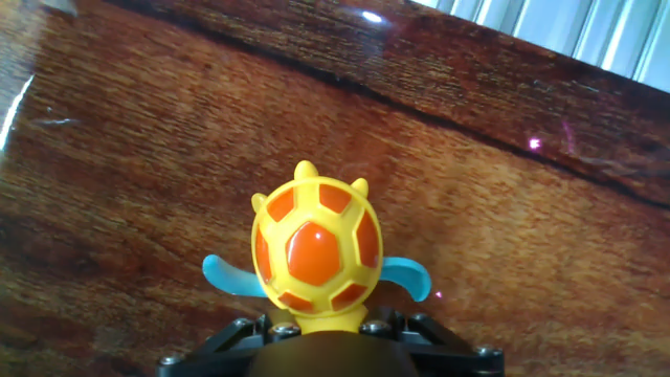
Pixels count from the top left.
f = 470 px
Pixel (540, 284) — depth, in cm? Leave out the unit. 28.4
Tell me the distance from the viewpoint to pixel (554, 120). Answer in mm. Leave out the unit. 284
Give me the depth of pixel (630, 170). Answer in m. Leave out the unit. 0.284
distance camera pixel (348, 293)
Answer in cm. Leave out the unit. 13.9
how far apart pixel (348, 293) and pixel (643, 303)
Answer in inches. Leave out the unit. 9.2
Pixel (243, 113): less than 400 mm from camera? Yes.
